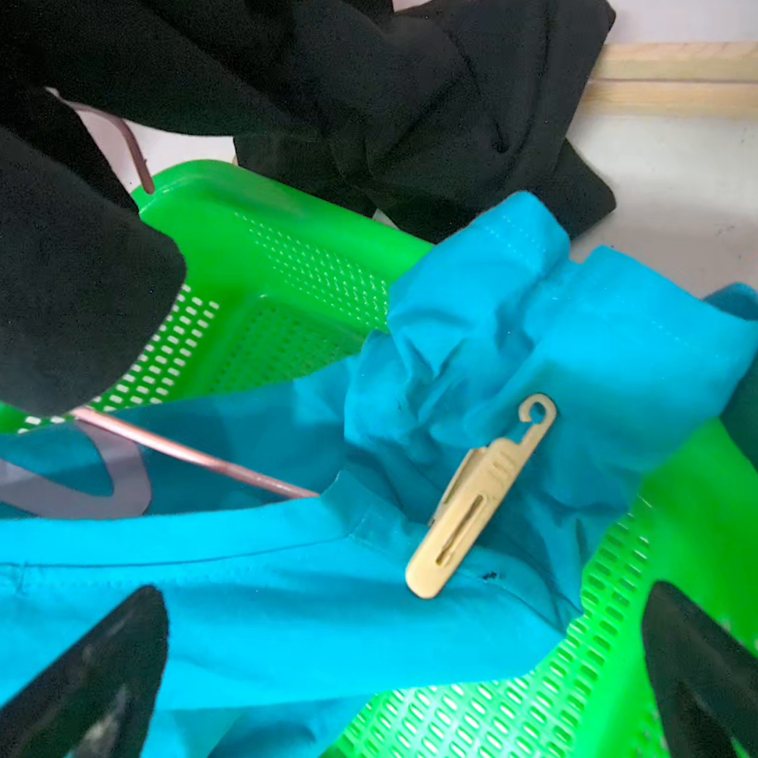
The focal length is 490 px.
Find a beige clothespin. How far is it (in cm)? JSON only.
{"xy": [434, 555], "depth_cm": 16.5}
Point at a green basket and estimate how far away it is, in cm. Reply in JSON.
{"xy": [307, 246], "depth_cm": 26.7}
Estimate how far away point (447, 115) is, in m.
0.275
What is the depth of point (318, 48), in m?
0.236
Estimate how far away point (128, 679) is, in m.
0.077
